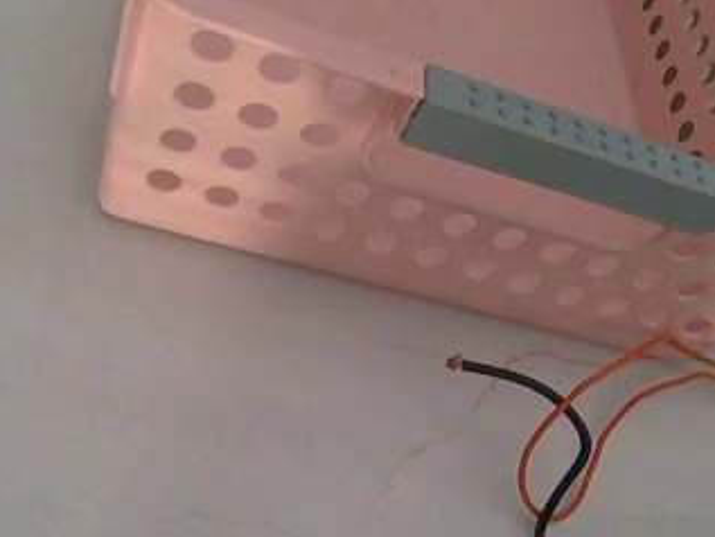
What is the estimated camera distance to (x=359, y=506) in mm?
215

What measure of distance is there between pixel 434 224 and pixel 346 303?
0.038 m

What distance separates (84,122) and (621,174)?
0.480 feet

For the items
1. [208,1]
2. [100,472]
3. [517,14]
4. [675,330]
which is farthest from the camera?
[517,14]

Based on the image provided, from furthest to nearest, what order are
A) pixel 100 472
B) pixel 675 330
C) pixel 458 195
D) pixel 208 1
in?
pixel 675 330, pixel 458 195, pixel 100 472, pixel 208 1

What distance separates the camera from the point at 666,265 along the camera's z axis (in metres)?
0.236

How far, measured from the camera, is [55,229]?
22.6 centimetres

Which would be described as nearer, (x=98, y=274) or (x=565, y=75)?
(x=98, y=274)

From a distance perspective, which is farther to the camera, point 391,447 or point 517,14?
point 517,14

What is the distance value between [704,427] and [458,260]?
0.334ft

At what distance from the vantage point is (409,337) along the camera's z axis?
0.251 metres

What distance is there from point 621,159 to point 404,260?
0.069m

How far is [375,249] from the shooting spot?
0.781 feet

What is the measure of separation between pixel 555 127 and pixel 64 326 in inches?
4.82

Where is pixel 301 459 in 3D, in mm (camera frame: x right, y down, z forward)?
(-14, 47, 216)

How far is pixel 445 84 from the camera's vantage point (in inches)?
7.21

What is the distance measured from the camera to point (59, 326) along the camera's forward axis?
21.1 cm

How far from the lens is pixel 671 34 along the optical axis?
35.0 cm

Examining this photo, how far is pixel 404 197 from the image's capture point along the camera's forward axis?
0.716 feet

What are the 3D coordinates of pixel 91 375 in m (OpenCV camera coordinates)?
(-0.063, 0.025, 0.207)

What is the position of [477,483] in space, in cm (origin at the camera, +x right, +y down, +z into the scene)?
(3.1, 5.7, 23.1)

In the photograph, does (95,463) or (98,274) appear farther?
(98,274)

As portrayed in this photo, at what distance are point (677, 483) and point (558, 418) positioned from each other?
41 mm
